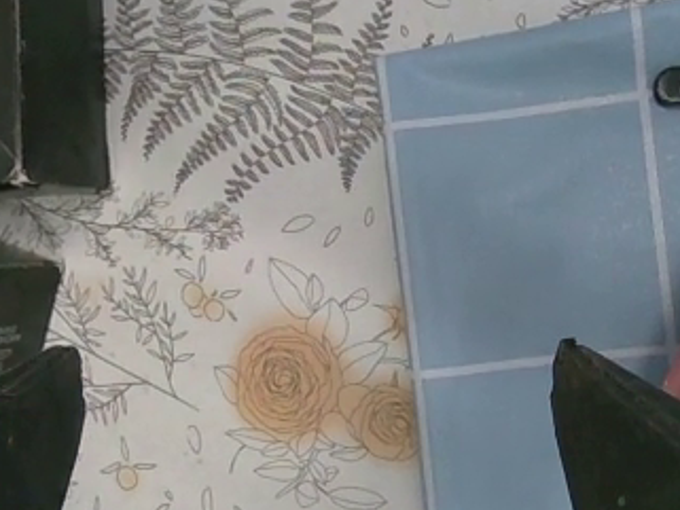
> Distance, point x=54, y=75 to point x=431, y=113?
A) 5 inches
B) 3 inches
A)
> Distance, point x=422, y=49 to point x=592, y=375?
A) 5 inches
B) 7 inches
B)
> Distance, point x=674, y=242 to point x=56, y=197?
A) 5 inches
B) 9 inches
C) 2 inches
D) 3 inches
B)
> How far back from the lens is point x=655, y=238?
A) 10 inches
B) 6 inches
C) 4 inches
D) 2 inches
A)
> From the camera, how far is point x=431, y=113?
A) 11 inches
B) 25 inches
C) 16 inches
A)
